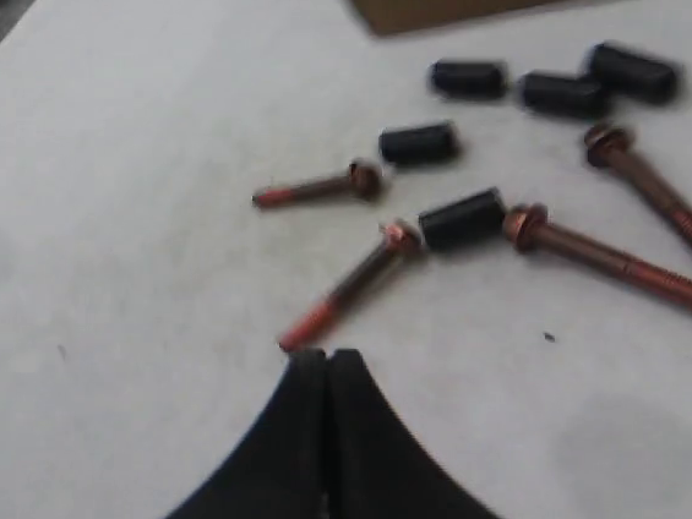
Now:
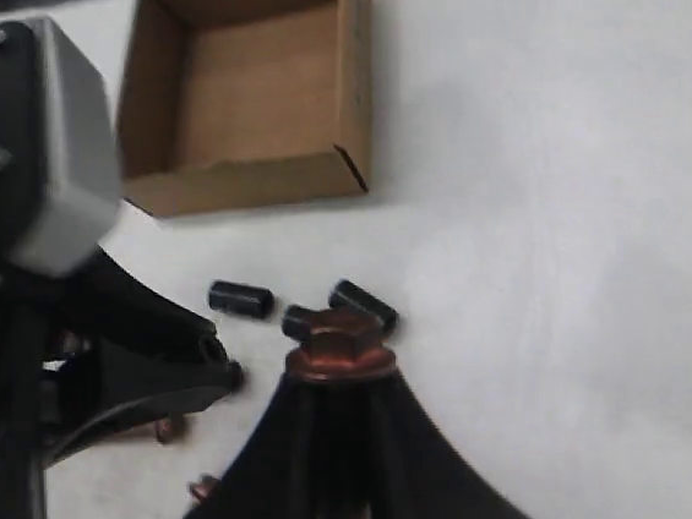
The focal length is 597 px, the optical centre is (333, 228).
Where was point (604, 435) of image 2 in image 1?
out of view
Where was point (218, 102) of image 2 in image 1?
out of view
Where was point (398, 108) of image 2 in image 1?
out of view
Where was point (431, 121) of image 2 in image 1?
out of view
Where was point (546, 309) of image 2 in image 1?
out of view
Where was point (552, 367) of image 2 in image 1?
out of view
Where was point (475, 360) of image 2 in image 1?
out of view
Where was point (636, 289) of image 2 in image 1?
out of view
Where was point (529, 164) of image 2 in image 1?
out of view
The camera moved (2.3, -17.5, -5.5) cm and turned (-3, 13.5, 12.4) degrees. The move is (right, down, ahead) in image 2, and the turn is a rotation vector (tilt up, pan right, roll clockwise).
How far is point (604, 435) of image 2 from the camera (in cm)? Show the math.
In image 1: out of view, so can't triangulate
Estimated depth: about 26.8 cm
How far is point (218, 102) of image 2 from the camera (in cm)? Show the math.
In image 1: out of view, so can't triangulate
Estimated depth: about 45.6 cm
